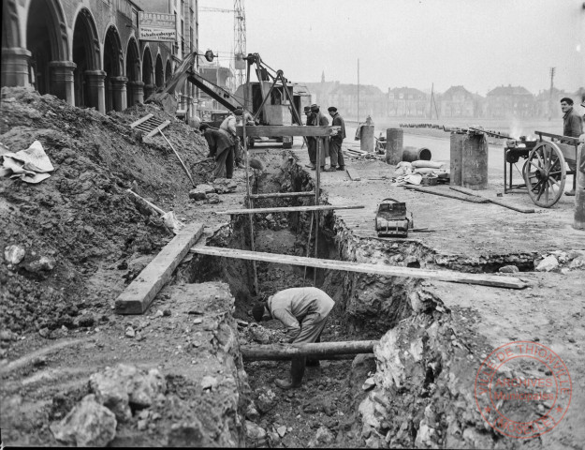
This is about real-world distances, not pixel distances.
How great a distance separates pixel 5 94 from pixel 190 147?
6.47 m

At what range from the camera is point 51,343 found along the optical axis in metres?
4.13

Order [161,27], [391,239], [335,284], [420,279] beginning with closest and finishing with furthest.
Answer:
[420,279]
[391,239]
[335,284]
[161,27]

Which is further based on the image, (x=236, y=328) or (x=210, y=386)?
(x=236, y=328)

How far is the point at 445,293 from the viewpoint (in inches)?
191

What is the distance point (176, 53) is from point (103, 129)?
2430 centimetres

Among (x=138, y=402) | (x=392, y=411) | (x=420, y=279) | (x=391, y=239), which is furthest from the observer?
(x=391, y=239)

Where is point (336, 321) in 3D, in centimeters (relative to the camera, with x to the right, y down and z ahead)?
(68, 149, 784)

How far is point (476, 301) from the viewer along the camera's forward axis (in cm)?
468

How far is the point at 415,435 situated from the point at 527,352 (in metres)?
1.13

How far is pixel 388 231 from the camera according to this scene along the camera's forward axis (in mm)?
6867

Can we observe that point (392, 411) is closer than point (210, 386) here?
No

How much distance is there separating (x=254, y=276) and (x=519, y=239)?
4.91 meters

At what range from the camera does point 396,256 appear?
21.5ft

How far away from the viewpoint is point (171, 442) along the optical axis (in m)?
3.00

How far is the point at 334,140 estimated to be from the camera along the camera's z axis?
14555 mm

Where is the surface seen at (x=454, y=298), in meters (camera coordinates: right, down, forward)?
(1.52, 0.69, 4.73)

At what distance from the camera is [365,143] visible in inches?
827

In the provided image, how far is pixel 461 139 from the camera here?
37.0ft

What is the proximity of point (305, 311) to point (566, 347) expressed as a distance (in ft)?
9.13

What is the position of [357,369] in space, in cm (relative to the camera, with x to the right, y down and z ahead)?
(76, 169, 589)

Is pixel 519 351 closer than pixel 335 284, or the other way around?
pixel 519 351

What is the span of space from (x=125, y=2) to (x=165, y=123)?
683cm
